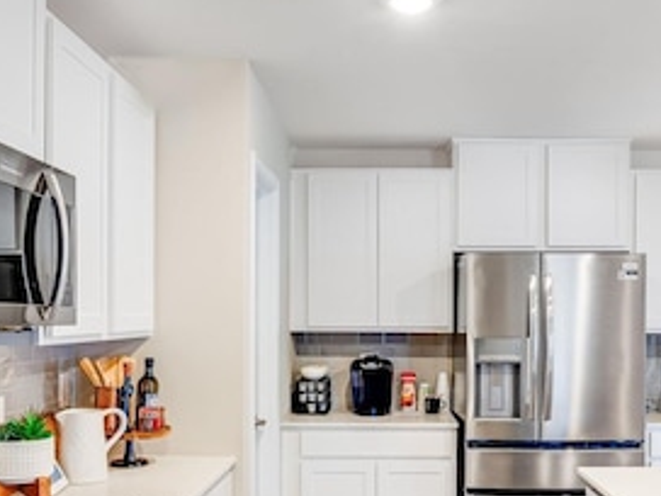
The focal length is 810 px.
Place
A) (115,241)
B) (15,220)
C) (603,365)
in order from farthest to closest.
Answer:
(603,365) → (115,241) → (15,220)

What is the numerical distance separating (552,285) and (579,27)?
1.48 metres

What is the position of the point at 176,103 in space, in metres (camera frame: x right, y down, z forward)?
(-0.58, -0.53, 3.24)

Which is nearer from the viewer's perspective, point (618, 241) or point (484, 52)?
point (484, 52)

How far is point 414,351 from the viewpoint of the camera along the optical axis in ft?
15.4

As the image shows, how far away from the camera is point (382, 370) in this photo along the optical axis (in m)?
4.31

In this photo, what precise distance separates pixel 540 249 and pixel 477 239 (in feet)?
1.12

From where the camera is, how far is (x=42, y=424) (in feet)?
7.92

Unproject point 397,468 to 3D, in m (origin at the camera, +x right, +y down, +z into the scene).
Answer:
(0.35, 1.14, 4.07)

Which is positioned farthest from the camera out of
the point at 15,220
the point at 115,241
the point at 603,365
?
the point at 603,365

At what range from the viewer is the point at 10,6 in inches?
82.1

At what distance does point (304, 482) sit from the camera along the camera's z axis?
406cm

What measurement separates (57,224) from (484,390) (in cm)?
252

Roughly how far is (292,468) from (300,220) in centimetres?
134

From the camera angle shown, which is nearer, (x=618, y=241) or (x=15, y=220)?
(x=15, y=220)

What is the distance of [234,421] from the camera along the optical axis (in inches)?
120

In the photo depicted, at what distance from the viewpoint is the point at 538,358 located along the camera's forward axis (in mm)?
3916

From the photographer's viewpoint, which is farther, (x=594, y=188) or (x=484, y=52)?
(x=594, y=188)

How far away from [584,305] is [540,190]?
0.72 m

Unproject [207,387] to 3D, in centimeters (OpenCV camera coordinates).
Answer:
(-46, 54, 308)

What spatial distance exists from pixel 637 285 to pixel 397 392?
147cm

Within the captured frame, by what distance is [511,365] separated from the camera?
402 cm

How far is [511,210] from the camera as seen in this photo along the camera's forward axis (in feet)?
14.3
